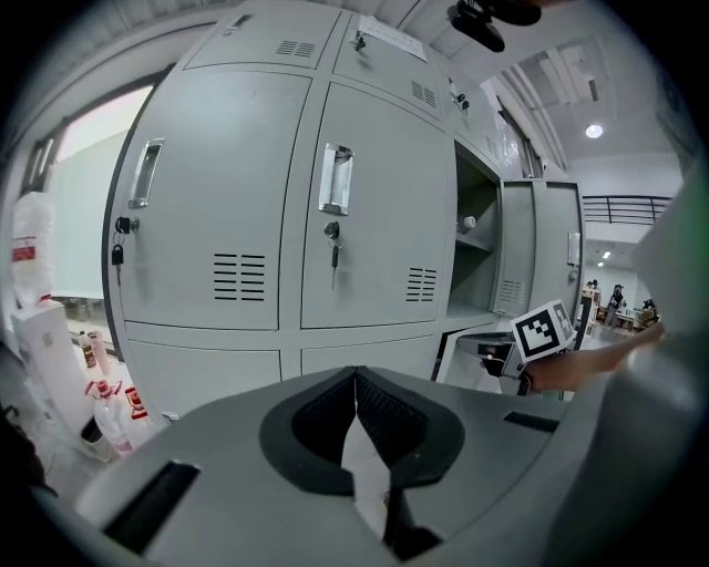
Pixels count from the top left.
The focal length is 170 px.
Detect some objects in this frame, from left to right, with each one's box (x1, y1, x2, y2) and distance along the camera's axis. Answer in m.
1. gray metal locker: [301, 84, 450, 328]; 0.234 m
2. gray metal locker: [302, 336, 440, 380]; 0.316 m
3. clear plastic bottle: [456, 215, 476, 235]; 0.377 m

